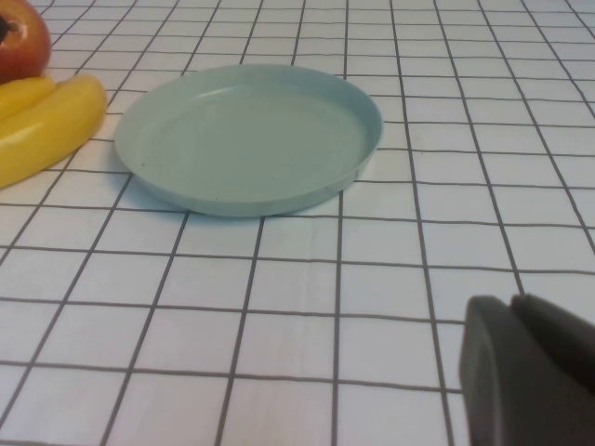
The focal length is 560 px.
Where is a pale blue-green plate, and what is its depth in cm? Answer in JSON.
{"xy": [357, 140], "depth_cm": 41.8}
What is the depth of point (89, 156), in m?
0.41
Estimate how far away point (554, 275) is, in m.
0.32
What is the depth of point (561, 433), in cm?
6.7
